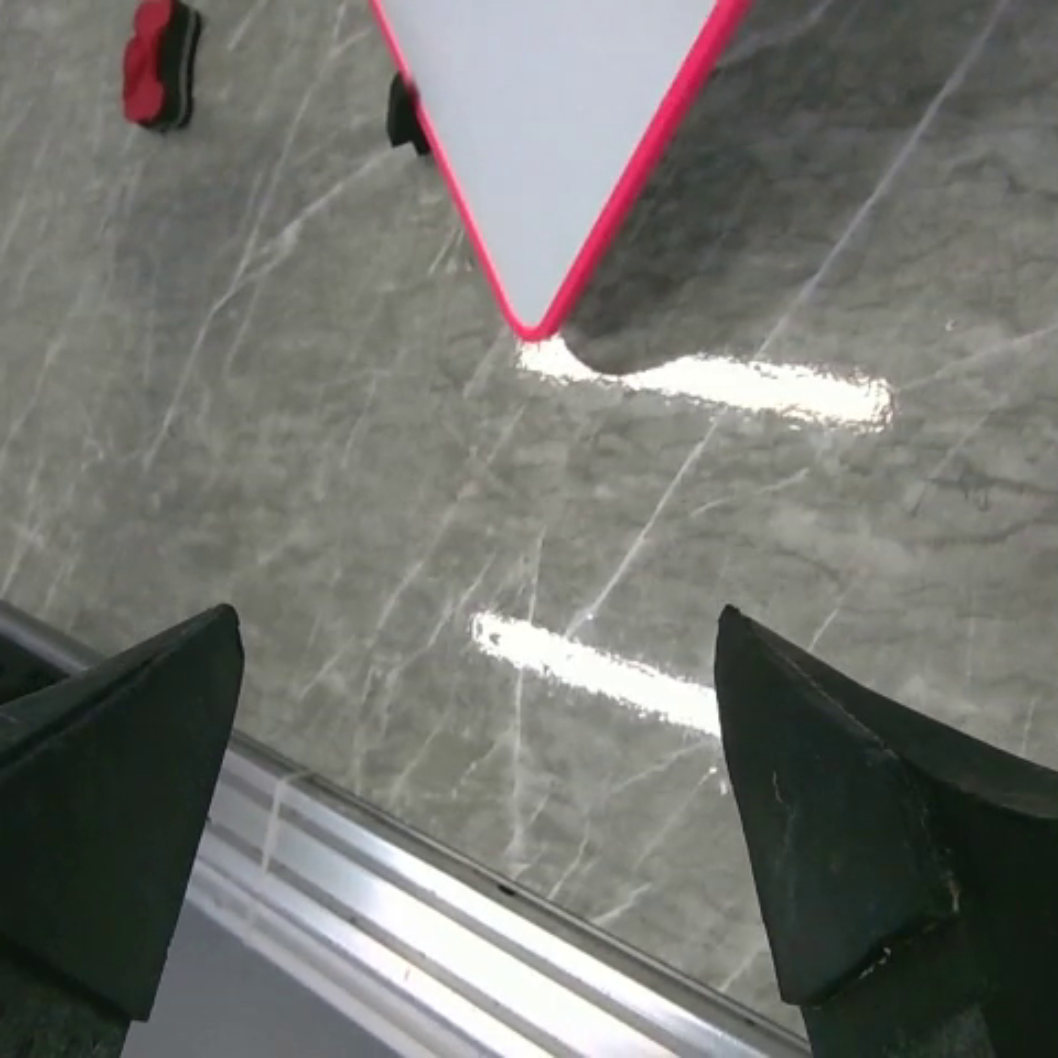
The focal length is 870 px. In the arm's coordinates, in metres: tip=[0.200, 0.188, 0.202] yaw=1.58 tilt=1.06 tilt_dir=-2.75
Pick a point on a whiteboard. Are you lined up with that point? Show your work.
Whiteboard: pixel (554, 100)
Where the gripper would land, going straight down: (796, 605)
Offset right in the picture ~ -0.053 m
Offset up in the picture ~ 0.167 m
Picture right, in the arm's axes = (cos(yaw), sin(yaw)) = (cos(1.58), sin(1.58)) = (-0.009, 1.000)
Picture up, in the arm's axes = (-sin(yaw), cos(yaw)) = (-1.000, -0.009)
Move = offset right * picture right + offset up * picture up = -0.053 * (-0.009, 1.000) + 0.167 * (-1.000, -0.009) = (-0.167, -0.055) m
New position = tip + move = (0.200, 0.188) + (-0.167, -0.055) = (0.033, 0.133) m
Distance to move = sqrt((-0.167)**2 + (-0.055)**2) = 0.176 m
Lined up (within 0.02 m)? 0.176 >= 0.02, so no
